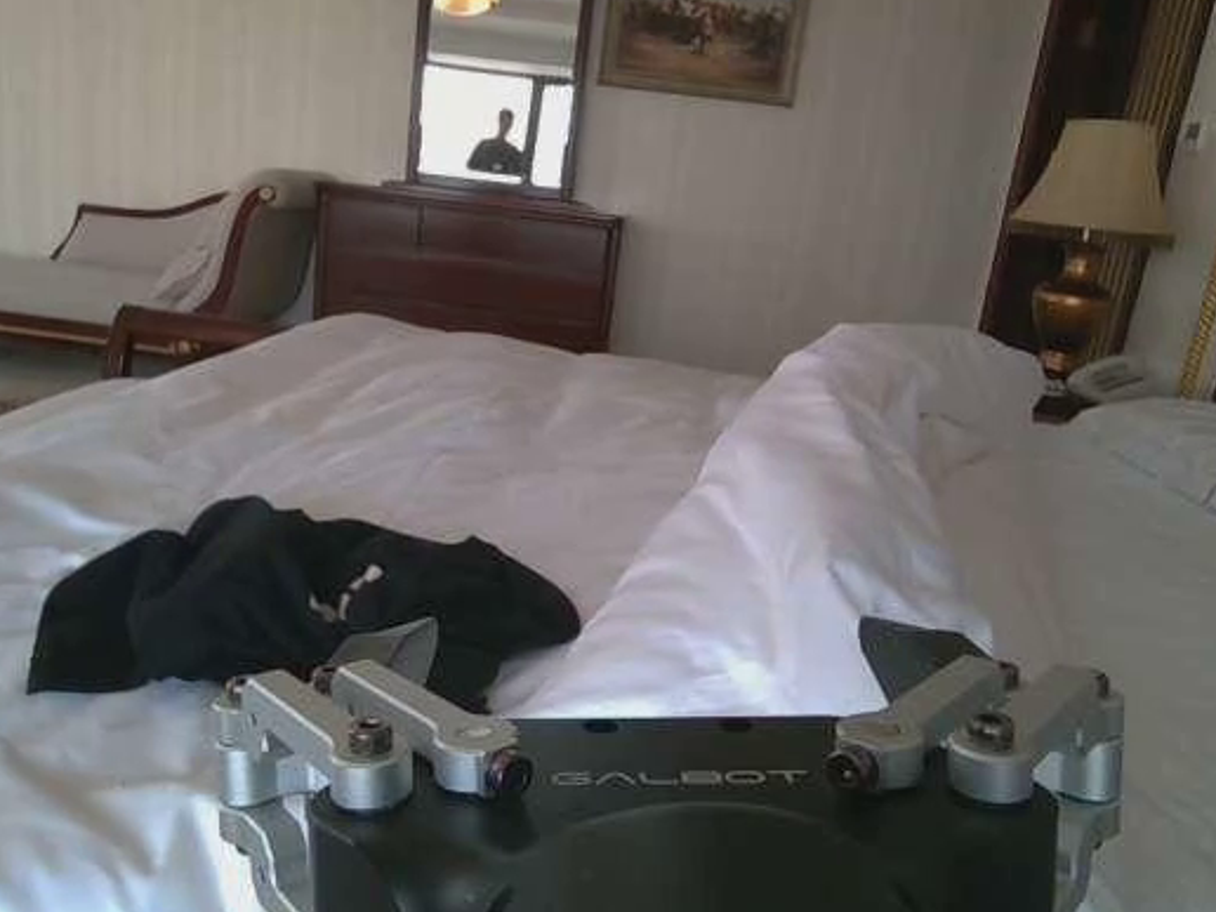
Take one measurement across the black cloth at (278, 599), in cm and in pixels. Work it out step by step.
Actual span ≈ 39.9 cm
Opposite edges: (53, 591), (574, 611)
Span in the image = √((574 − 53)² + (611 − 591)²) = 521 px
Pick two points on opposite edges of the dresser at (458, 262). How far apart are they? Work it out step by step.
Actual span ≈ 110.7 cm
Opposite edges: (318, 245), (613, 281)
Span in the image = √((613 − 318)² + (281 − 245)²) = 297 px
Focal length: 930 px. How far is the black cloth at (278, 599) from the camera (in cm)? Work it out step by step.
Distance from the camera = focal length × actual span ÷ span in the image = 930 × 39.9 ÷ 521 = 71.2 cm
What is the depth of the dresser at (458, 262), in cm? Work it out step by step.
Distance from the camera = focal length × actual span ÷ span in the image = 930 × 110.7 ÷ 297 = 346.6 cm
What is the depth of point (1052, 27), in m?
3.459
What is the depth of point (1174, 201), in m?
2.542
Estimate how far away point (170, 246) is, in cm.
378.9
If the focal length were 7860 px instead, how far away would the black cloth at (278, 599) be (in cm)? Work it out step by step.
Distance from the camera = focal length × actual span ÷ span in the image = 7860 × 39.9 ÷ 521 = 601.9 cm
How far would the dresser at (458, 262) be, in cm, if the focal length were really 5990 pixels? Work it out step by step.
Distance from the camera = focal length × actual span ÷ span in the image = 5990 × 110.7 ÷ 297 = 2232.6 cm
